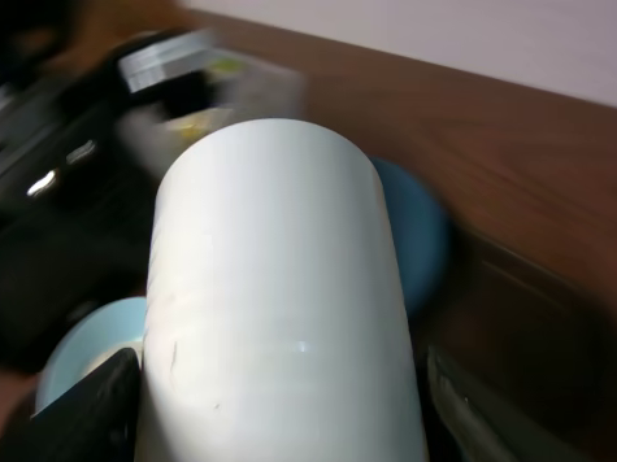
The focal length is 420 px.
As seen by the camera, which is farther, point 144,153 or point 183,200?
point 144,153

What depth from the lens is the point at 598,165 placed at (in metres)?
0.405

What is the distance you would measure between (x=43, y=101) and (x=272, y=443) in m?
0.175

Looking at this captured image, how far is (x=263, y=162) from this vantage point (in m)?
0.095

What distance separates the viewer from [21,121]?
16.7cm

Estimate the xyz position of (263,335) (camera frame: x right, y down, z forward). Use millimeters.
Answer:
(-8, 19, 75)

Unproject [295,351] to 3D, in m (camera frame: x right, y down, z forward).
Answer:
(-0.002, 0.021, 0.074)

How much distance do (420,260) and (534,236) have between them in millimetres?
106

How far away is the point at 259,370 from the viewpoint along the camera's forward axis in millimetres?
72

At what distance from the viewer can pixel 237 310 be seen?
0.077 meters

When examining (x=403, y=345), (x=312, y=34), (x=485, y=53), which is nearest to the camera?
(x=403, y=345)

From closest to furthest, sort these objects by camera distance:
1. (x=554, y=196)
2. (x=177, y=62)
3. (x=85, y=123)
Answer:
1. (x=85, y=123)
2. (x=177, y=62)
3. (x=554, y=196)

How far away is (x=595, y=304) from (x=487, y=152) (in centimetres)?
18.3

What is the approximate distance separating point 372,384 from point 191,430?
3.2 cm

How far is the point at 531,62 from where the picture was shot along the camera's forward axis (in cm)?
47.0

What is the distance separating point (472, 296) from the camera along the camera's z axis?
0.341 meters

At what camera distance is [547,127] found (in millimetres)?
450

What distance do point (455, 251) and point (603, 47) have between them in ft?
0.794

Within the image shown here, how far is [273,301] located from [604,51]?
472 mm

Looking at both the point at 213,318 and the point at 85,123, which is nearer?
the point at 213,318

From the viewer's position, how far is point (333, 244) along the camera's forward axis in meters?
0.089

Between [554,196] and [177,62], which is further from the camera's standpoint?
[554,196]

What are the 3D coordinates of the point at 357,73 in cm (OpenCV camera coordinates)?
(6.9, -22.4, 60.5)
